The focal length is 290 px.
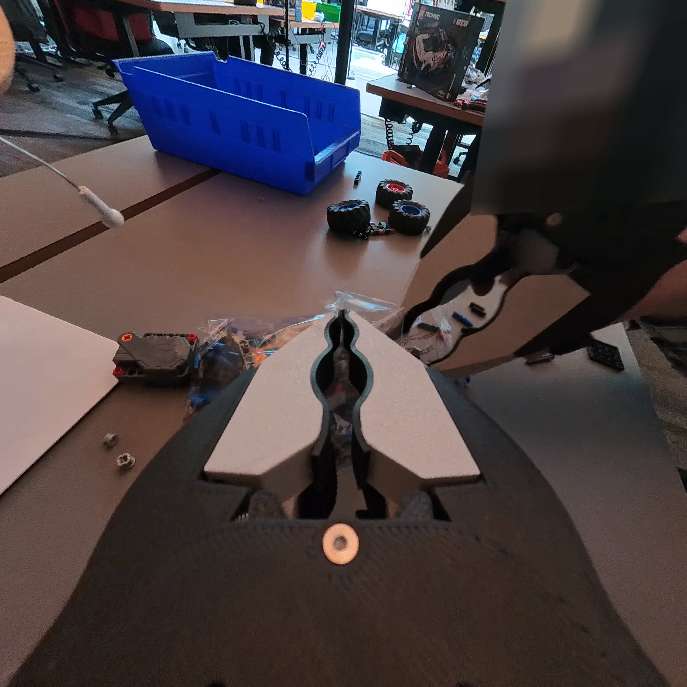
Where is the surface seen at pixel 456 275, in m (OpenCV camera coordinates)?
(0.065, -0.038, 0.166)

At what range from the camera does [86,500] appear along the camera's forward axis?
6.46 inches

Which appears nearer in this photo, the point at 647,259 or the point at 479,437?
the point at 479,437

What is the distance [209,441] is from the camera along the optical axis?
2.80 inches

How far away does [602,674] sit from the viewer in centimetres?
3.7

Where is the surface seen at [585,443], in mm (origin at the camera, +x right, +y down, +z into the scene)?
(197, 82, 235)

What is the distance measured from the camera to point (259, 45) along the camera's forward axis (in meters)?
2.326

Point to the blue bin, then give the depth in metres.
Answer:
(241,122), 0.381 metres

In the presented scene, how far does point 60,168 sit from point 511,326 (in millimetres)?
569

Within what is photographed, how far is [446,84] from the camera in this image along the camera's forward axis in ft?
4.242

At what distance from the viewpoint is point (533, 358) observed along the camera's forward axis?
0.924ft

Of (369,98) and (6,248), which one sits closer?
(6,248)

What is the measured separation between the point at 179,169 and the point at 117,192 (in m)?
0.104

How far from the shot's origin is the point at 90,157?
16.50 inches

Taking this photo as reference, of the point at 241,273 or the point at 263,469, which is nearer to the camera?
the point at 263,469

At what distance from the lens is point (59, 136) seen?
199.6 centimetres

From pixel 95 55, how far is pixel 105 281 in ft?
9.147

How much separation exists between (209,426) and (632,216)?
0.173 m
